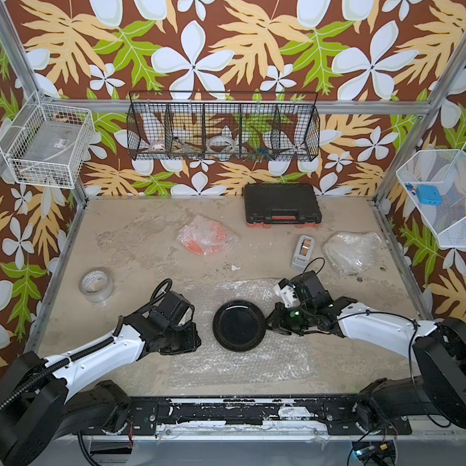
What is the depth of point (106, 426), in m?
0.637
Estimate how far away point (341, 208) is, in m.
1.211
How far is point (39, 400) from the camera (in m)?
0.416
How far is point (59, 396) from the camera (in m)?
0.418
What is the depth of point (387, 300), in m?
0.959
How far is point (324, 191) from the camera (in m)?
1.250
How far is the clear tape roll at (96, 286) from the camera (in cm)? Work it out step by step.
Real size ~ 10.0 cm
Edge pixels: (96, 270), (96, 302)
Size in the image = 302 - 270 = 32 px
Focal length ~ 310 px
Depth = focal length * real size / size in the image = 310 * 10.0 / 32 = 96.9 cm
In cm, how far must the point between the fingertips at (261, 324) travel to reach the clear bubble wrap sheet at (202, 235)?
35.2
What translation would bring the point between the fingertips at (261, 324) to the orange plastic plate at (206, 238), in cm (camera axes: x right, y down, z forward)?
-15.8, -23.6, 16.8
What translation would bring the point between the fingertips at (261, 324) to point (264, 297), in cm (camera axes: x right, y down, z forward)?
2.0, -5.9, 7.6
